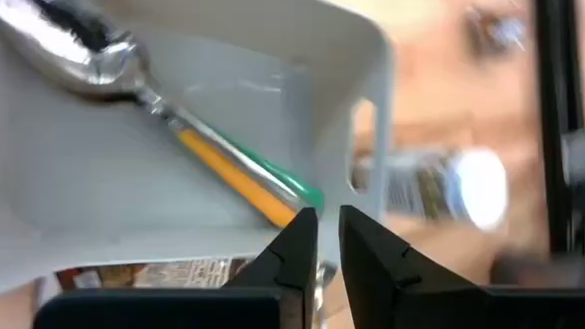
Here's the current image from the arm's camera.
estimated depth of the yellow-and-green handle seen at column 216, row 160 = 7.6 inches
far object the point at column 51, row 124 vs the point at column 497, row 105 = the point at column 497, row 105
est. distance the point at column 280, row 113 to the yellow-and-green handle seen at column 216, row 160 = 2.6 inches
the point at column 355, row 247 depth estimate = 3.3 inches
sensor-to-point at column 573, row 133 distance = 16.6 inches
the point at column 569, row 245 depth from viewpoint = 17.0 inches
